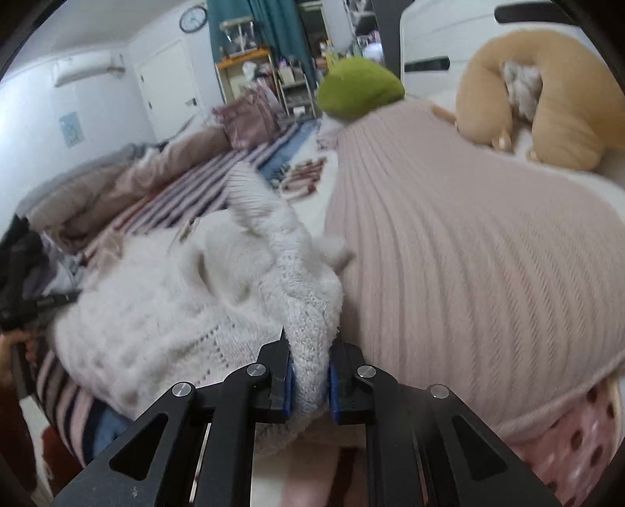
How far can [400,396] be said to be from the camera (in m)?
0.062

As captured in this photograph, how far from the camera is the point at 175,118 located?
8.549 ft

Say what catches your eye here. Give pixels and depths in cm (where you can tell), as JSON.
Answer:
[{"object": "pink ribbed pillow", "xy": [468, 249], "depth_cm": 11.2}, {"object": "tan neck pillow", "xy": [547, 105]}]

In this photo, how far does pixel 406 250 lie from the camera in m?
0.134

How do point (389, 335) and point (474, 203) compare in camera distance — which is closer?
point (389, 335)

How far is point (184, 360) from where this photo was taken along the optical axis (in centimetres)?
13.4

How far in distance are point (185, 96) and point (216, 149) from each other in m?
2.688

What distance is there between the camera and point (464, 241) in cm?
11.7

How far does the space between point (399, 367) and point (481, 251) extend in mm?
77

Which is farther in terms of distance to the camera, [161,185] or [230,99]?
[230,99]

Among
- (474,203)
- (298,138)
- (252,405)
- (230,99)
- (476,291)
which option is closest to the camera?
(252,405)

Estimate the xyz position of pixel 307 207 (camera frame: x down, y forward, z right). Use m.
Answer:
(-0.092, 0.382, -0.001)

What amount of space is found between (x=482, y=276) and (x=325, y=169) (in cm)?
45.5

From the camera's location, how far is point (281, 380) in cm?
7.4

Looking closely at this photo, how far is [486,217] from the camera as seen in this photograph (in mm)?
125

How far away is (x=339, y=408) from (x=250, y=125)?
1.003 m

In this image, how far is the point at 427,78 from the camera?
653mm

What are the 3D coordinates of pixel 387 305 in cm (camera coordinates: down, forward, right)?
(2.1, 11.5, 4.0)
